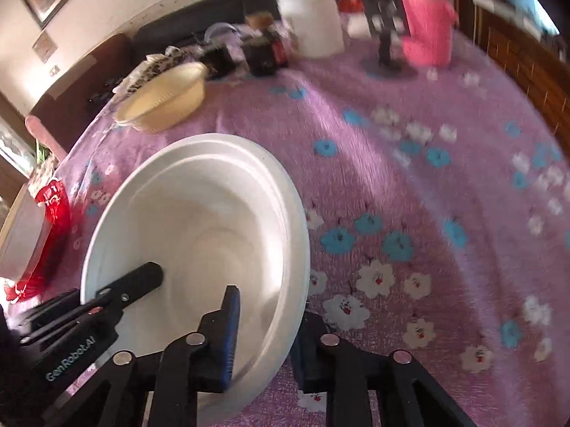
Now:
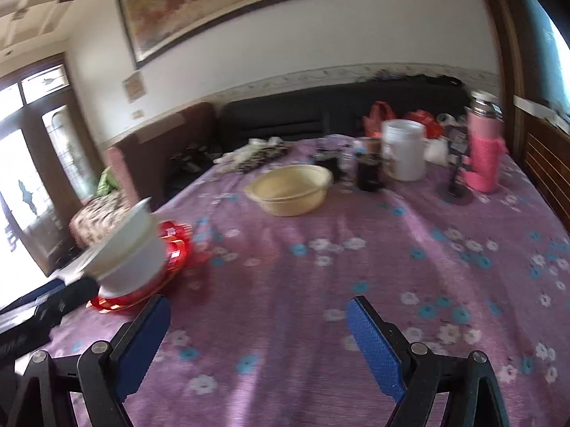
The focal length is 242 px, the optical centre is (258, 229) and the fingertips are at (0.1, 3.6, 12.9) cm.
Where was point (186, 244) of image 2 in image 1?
[60, 203]
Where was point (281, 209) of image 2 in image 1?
[150, 124]
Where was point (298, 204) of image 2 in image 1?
[166, 113]
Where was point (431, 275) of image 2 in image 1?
[346, 179]
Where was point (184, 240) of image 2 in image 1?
[57, 199]
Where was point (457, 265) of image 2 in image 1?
[389, 162]
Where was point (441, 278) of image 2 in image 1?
[363, 183]
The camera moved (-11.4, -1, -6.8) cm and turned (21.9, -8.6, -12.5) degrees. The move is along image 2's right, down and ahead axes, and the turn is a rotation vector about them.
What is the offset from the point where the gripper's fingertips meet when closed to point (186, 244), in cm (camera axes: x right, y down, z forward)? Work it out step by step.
Match in image 1: (60, 203)
Lens distortion: too large to triangulate
Depth by eye ≈ 34.3 cm
Right of the camera ≈ -10.5 cm
Down from the camera ≈ 2.2 cm
From the fingertips = (right, down, depth) − fingertips = (-10.5, 2.2, 34.3) − (0.1, 3.6, 12.9) = (-10.6, -1.4, 21.4) cm
Between the fingers? no
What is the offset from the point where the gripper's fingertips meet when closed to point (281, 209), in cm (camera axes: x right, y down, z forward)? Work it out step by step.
Match in image 1: (150, 124)
Lens distortion: too large to triangulate
Depth by eye ≈ 38.5 cm
Right of the camera = (x − centre x) × depth ÷ focal length = (281 − 258) × 38.5 ÷ 242 = 3.7 cm
Down from the camera = (y − centre y) × depth ÷ focal length = (209 − 229) × 38.5 ÷ 242 = -3.2 cm
From the fingertips = (right, down, depth) − fingertips = (3.7, -3.2, 38.5) − (0.1, 3.6, 12.9) = (3.6, -6.8, 25.6) cm
Between the fingers? no
